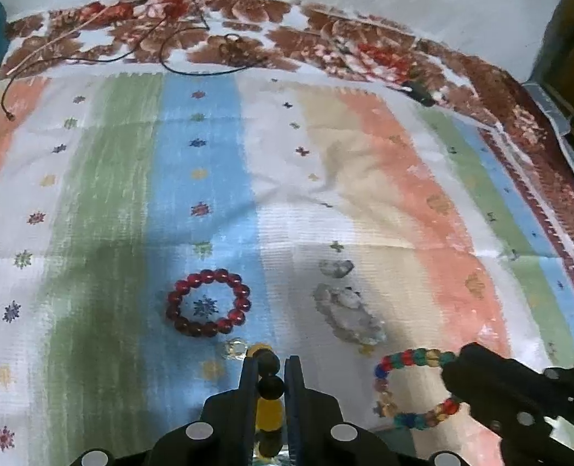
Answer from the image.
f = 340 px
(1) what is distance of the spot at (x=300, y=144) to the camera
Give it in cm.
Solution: About 46.5cm
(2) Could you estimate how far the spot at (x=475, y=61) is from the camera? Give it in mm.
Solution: About 889mm
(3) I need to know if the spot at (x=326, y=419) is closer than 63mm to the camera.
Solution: No
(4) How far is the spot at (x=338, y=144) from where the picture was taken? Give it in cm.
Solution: About 48.9cm
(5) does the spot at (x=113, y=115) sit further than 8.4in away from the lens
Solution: Yes
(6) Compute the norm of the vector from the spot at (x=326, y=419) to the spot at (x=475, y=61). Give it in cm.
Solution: About 120.2cm
